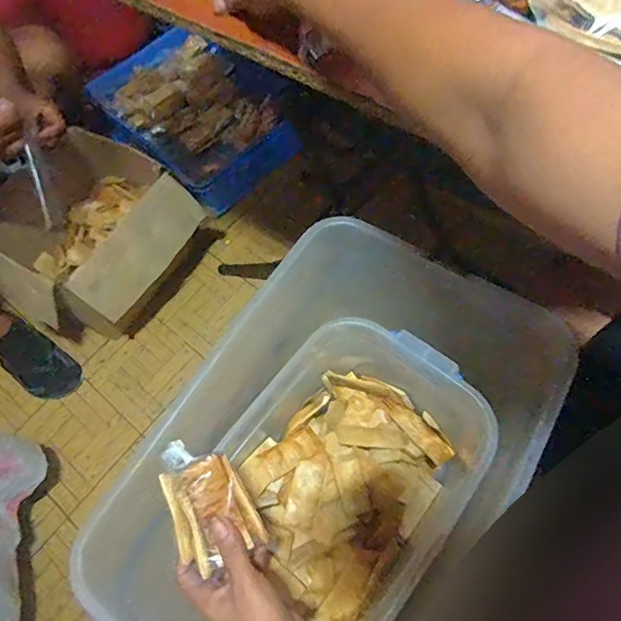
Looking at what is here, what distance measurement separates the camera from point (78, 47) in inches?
53.70

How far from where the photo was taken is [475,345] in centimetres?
59.1

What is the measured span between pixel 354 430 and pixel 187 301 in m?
0.651

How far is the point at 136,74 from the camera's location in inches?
53.33

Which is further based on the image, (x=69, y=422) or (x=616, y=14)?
(x=69, y=422)

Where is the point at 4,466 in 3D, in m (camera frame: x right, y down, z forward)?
(-0.514, 0.261, 0.817)

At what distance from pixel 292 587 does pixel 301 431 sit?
17.8 cm

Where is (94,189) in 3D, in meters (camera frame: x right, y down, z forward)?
(-0.515, -0.288, 1.160)

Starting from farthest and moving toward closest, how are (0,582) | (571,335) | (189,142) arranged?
(189,142)
(0,582)
(571,335)

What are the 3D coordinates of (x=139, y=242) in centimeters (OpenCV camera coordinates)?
(-33.7, -13.4, 96.0)

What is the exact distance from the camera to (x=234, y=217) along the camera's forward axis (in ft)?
4.095

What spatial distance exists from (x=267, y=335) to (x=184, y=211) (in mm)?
500

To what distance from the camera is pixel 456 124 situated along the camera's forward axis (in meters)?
0.296

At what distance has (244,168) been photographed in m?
1.272

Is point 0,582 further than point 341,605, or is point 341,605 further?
point 0,582

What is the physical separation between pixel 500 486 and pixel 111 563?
453 mm

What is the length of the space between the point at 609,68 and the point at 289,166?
3.484 ft

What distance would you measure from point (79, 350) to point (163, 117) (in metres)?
0.678

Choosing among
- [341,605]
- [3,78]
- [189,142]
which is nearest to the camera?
[341,605]

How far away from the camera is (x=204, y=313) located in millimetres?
1155

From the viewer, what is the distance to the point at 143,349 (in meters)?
1.126

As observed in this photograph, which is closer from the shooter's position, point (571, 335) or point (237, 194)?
point (571, 335)

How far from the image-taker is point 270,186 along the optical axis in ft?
4.138
